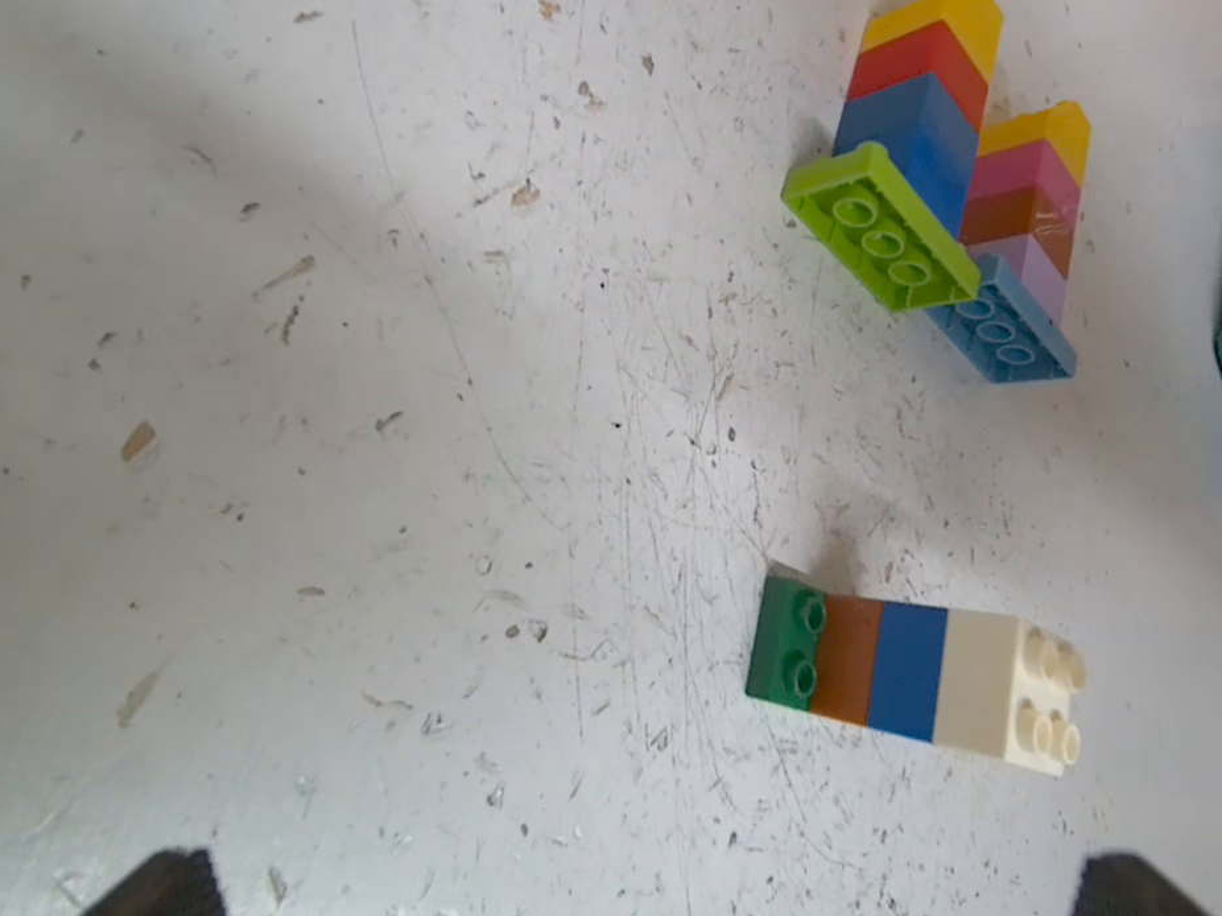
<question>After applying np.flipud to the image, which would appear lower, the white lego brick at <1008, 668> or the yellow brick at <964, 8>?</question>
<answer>The yellow brick.</answer>
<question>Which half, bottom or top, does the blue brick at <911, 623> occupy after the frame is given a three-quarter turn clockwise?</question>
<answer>Top.</answer>
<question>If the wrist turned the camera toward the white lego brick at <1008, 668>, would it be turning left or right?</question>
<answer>Right.</answer>
